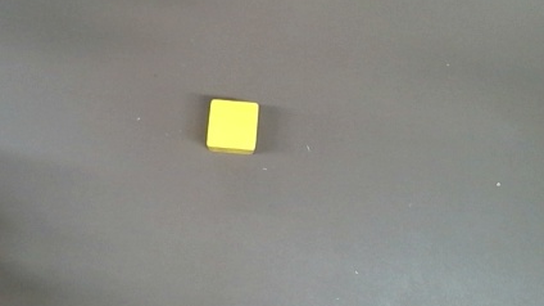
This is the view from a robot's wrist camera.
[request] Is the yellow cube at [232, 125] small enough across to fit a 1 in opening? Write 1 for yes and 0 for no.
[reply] 0
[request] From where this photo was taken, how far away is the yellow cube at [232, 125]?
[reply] Around 20.1 in.
